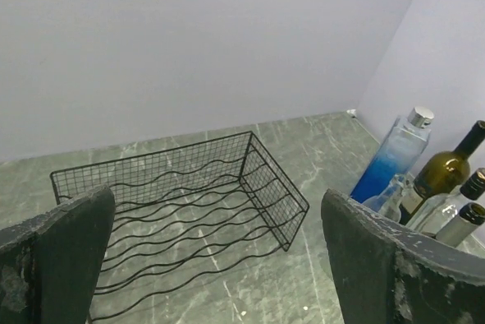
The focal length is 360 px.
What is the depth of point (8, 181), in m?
0.688
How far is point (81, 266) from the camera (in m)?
0.115
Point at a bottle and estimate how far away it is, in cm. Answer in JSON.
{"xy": [404, 143], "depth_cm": 58.4}
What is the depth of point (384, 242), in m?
0.090
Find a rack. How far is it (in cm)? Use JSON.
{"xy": [210, 200], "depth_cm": 74.9}
